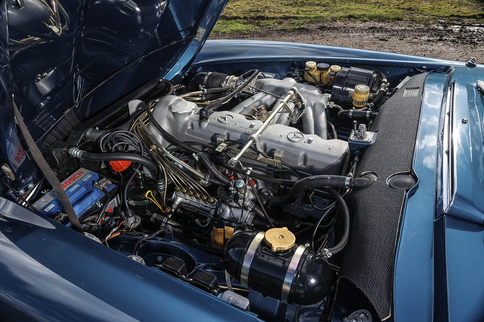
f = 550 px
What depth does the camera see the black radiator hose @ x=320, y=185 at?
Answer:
About 1.43m.
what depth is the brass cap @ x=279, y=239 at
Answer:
About 1.26m.
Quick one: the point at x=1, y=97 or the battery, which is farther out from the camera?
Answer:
The battery.
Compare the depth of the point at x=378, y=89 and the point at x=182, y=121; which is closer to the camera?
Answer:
The point at x=182, y=121.
